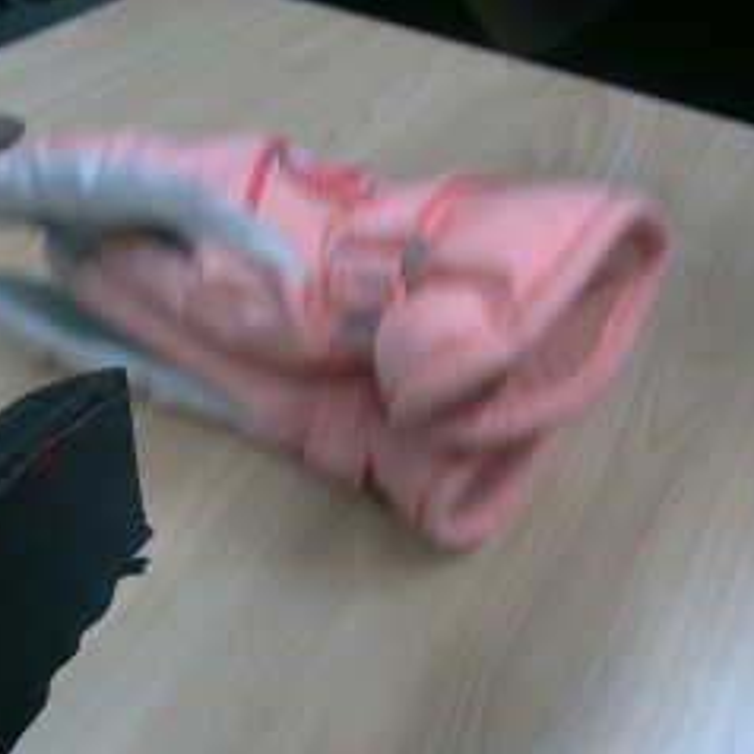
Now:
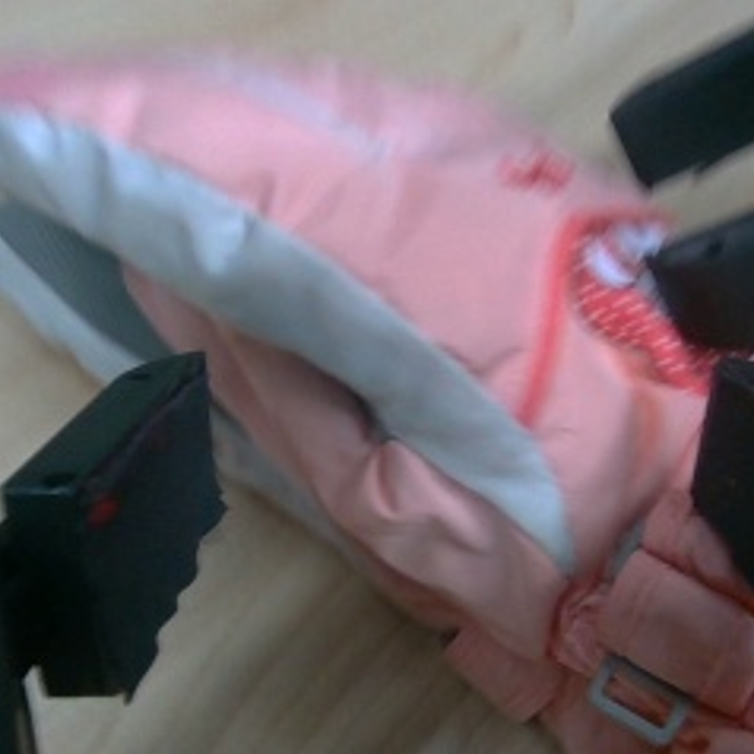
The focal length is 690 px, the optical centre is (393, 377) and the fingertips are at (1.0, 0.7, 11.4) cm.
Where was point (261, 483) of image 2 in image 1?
[175, 393]
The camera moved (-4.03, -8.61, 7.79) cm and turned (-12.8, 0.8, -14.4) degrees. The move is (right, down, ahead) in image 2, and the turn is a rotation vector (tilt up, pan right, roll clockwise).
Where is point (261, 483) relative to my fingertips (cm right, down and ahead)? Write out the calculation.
Same point in image 1: (175, 393)
Lens distortion: small
Corrected for the turn = (175, 393) rotated by (12.8, -0.8, 14.4) degrees = (181, 180)
Disparity in y = 180 − 483 = -303 px
Pixels from centre = 180 − 377 = -197 px
Depth = (focal length × move down − pixels from centre × move ahead) ÷ disparity = (690 × (-8.61) − (-197) × 7.79) ÷ (-303) = (-5940.9 − (-1534.63)) ÷ (-303) = -4406.27 ÷ (-303) = 14.5 cm
Right of the camera = (x − centre x) × depth ÷ focal length = (261 − 393) × 14.5 ÷ 690 = -2.8 cm
Down from the camera = (y − centre y) × depth ÷ focal length = (483 − 377) × 14.5 ÷ 690 = 2.2 cm
From the fingertips = (right, down, depth) − fingertips = (-2.8, 2.2, 14.5) − (1.0, 0.7, 11.4) = (-3.8, 1.5, 3.1) cm
Between the fingers? no
